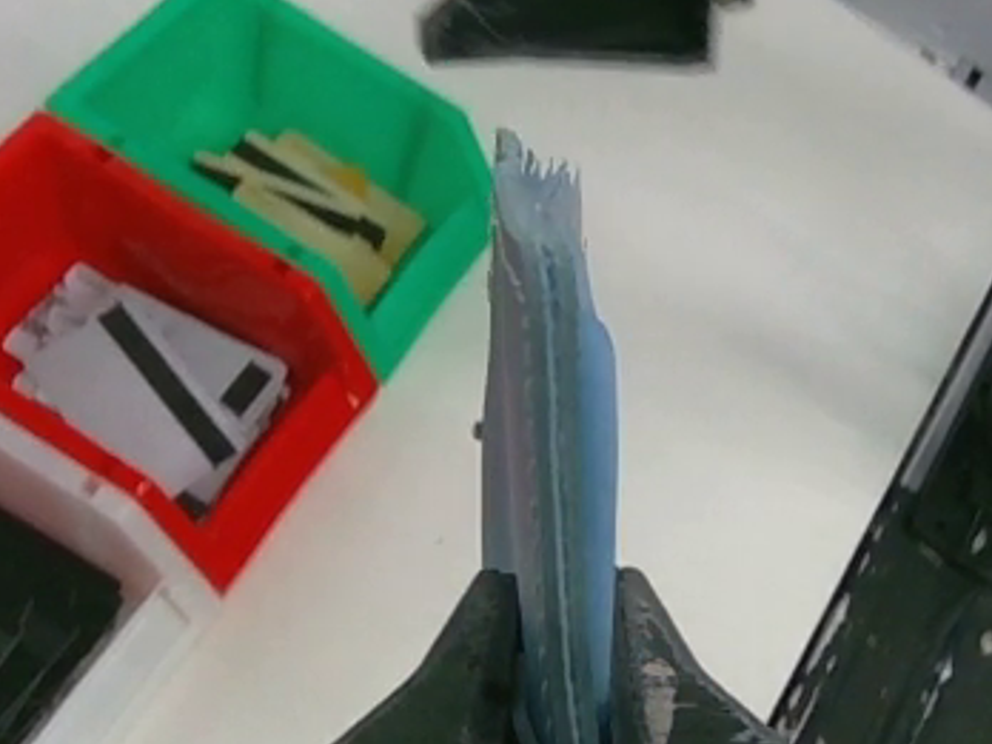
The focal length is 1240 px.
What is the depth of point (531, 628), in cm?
11.8
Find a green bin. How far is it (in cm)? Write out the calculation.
Location: (226, 66)
Opposite edges: (144, 19), (460, 277)
Span in the image = sqrt((460 - 144)**2 + (277 - 19)**2) = 408 px
Actual span ~ 18.2 cm
Depth = focal length * actual span / span in the image = 1240 * 18.2 / 408 = 55.3 cm
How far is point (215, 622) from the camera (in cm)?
52.0
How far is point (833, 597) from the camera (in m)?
0.61
